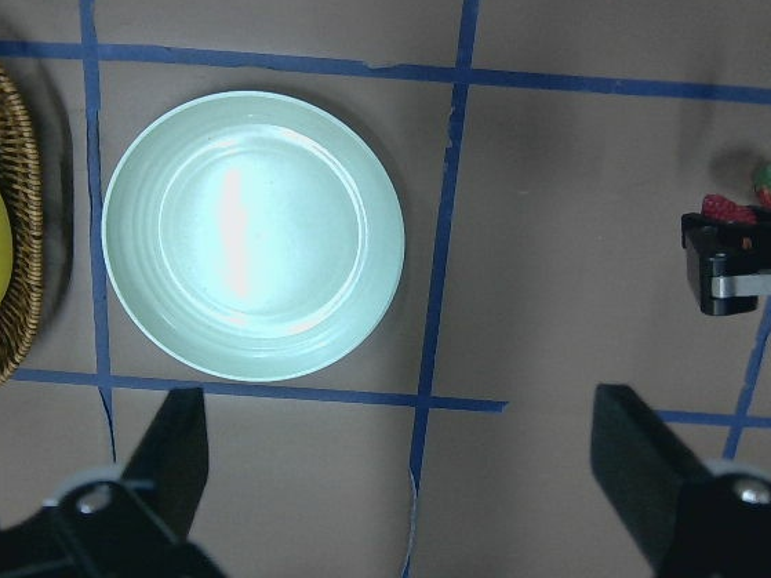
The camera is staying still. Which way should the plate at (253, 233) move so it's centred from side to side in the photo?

Right.

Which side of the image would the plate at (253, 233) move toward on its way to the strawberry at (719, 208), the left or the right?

Right.

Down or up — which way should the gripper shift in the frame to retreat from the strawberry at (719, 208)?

Down.

